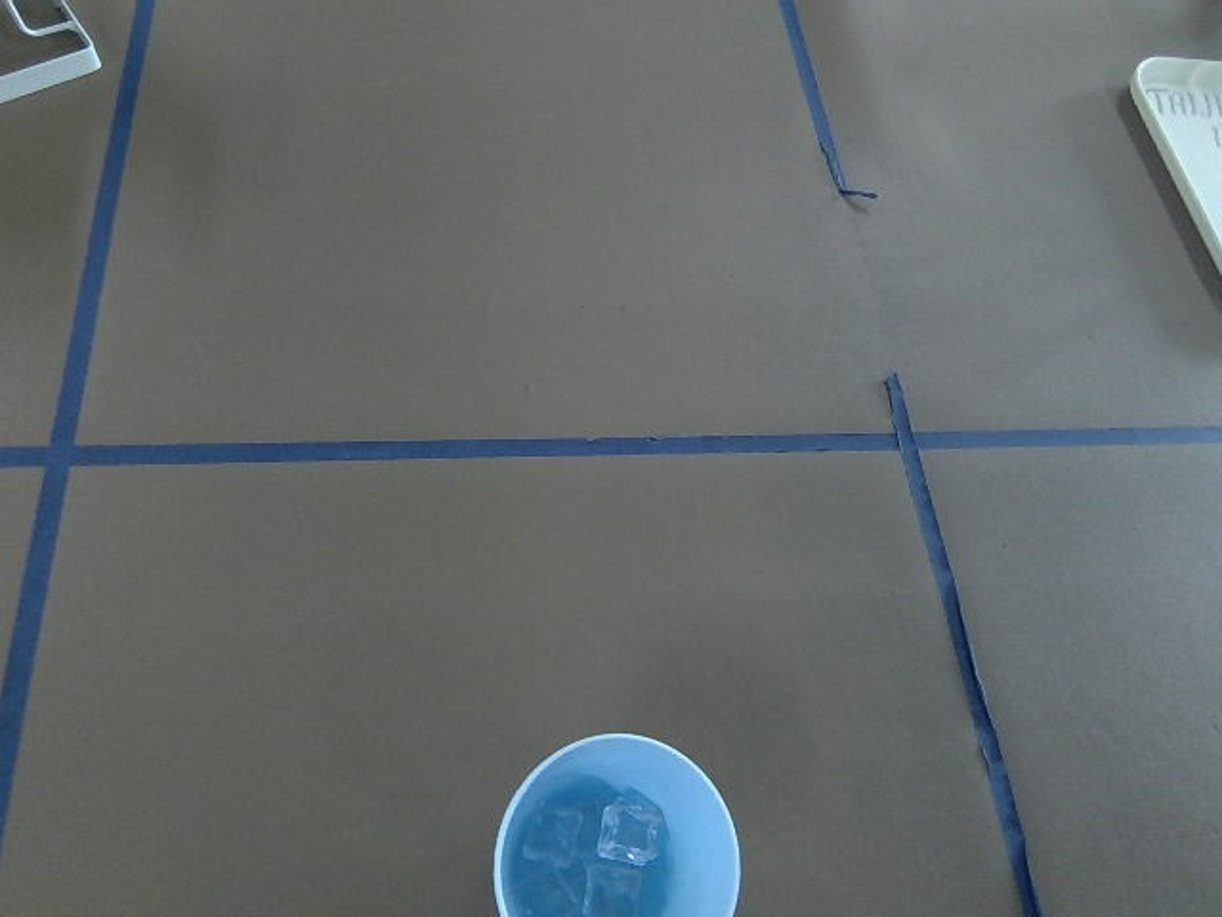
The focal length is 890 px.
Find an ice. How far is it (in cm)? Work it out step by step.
Pixel: (631, 839)
Endpoints: (626, 863), (637, 793)
Size in pixels = √((637 - 626)² + (863 - 793)²) = 71 px
Actual size ≈ 2.5 cm
Distance = focal length × actual size / size in pixels = 890 × 2.5 / 71 = 31.3 cm
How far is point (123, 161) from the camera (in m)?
0.460
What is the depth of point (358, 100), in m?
0.504
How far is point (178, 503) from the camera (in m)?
0.386
